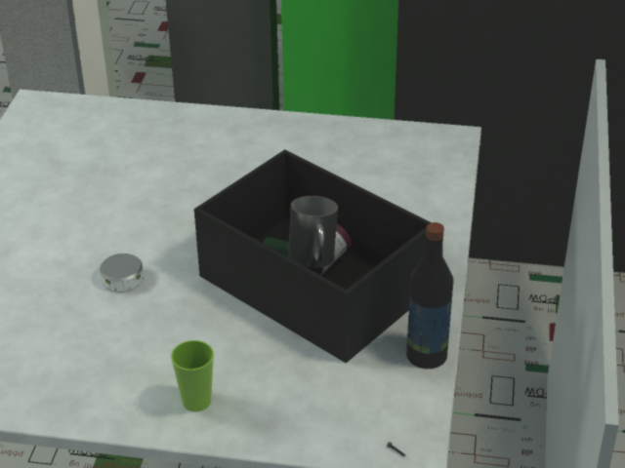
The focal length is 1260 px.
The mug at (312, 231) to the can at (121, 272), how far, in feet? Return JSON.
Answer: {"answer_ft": 1.3}
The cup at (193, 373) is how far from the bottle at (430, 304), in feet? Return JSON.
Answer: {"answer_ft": 1.4}
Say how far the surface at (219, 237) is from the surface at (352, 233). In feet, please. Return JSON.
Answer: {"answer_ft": 1.0}
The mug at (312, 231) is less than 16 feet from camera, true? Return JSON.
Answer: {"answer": true}
